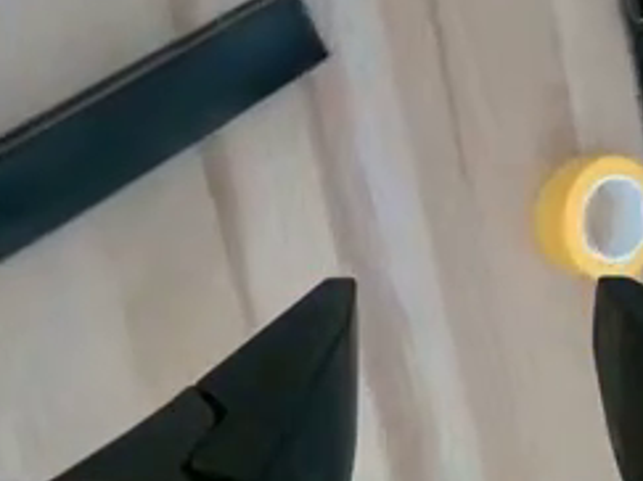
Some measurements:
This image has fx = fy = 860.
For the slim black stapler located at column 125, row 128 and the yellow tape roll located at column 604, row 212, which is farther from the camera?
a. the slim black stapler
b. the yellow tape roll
b
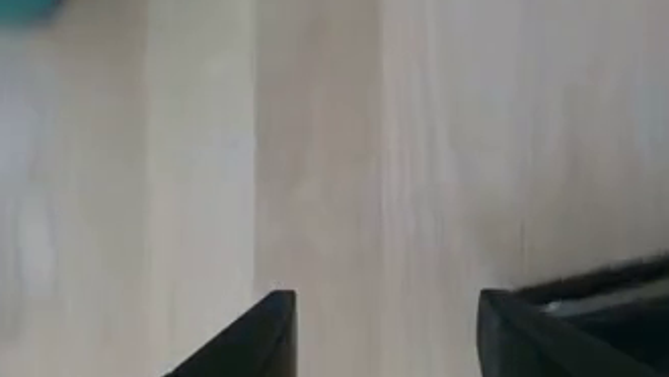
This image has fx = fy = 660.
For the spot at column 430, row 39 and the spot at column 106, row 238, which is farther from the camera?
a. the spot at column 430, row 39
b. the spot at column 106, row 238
b
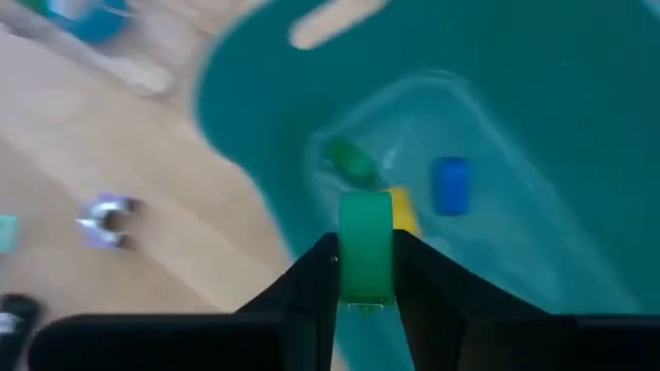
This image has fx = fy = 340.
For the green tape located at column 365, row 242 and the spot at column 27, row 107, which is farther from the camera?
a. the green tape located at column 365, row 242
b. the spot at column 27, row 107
b
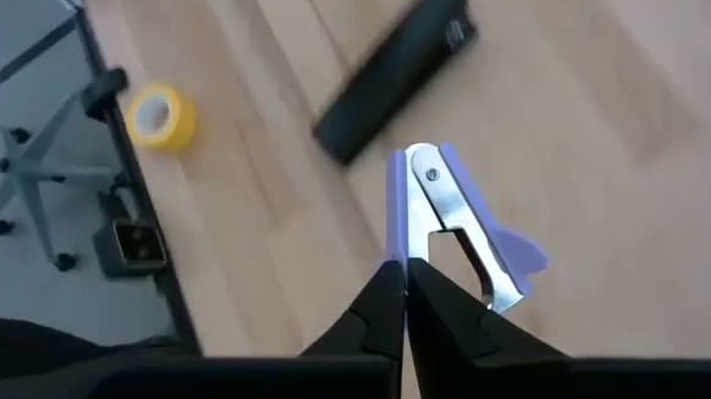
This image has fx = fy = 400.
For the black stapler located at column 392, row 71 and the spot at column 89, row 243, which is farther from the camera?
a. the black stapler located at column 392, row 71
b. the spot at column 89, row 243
b
